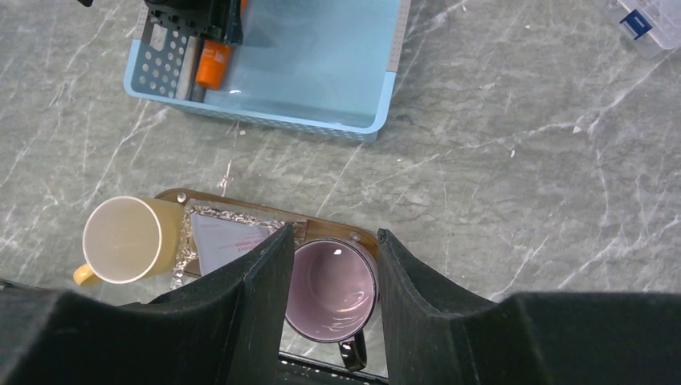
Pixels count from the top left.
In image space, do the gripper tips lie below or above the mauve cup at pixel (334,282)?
above
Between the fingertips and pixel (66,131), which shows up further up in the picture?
pixel (66,131)
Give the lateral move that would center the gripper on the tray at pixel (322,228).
0.9 in to the left
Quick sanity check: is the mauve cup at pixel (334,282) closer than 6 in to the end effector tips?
no
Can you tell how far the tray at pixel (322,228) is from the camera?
15.6 in
